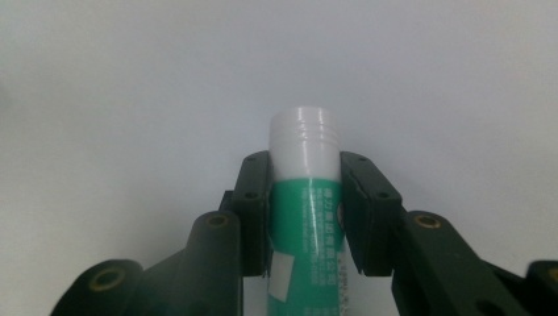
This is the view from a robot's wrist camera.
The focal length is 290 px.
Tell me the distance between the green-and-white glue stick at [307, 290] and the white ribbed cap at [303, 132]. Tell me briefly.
About 4.8 centimetres, straight-line.
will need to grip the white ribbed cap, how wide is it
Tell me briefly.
2.3 centimetres wide.
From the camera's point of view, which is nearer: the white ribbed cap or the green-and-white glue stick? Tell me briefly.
Closer: the green-and-white glue stick
